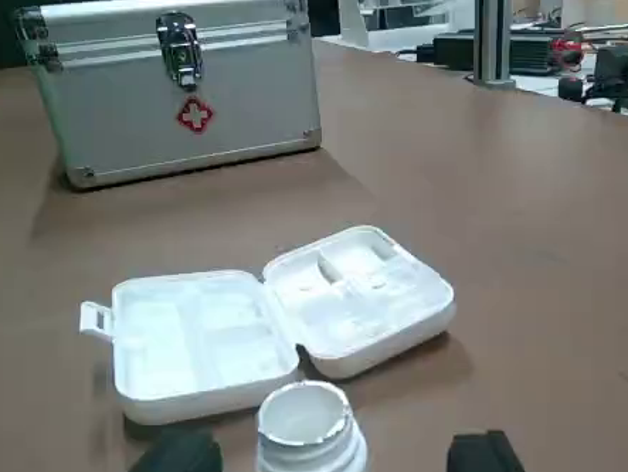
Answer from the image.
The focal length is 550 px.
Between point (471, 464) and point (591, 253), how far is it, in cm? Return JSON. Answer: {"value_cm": 24.7}
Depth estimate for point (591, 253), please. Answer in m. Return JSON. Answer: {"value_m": 0.324}
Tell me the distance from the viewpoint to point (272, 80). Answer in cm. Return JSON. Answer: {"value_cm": 54.8}
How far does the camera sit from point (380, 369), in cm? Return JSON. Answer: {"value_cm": 25.0}
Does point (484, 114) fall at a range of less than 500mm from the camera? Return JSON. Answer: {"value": false}
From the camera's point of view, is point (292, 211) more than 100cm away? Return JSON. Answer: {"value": false}
